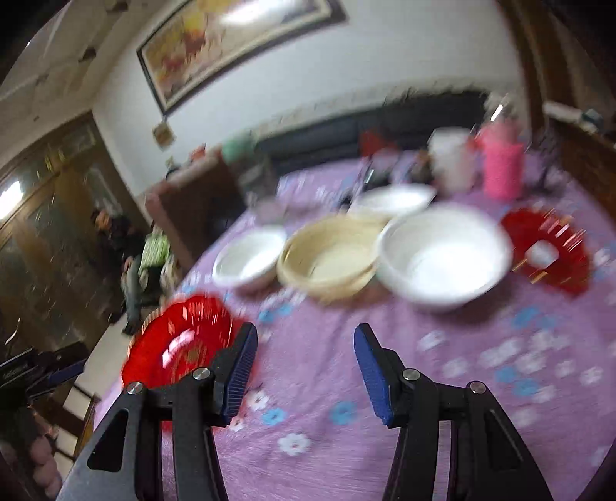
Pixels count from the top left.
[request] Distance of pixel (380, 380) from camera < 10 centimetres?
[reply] yes
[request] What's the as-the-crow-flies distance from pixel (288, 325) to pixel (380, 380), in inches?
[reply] 8.5 inches
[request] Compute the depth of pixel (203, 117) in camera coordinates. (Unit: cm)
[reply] 169.6 centimetres
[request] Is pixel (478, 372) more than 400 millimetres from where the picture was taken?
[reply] no
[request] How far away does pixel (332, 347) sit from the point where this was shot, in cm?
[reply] 24.2 centimetres
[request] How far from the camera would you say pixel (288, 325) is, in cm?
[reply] 28.6 centimetres
